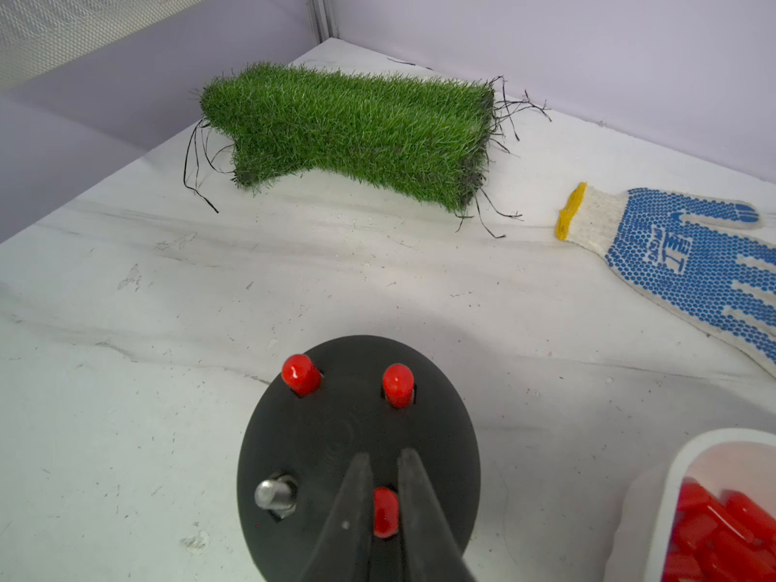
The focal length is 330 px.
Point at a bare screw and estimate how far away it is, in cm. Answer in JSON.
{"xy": [275, 493], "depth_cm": 11.0}
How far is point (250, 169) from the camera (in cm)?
38.4
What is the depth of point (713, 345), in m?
0.244
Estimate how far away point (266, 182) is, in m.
0.386
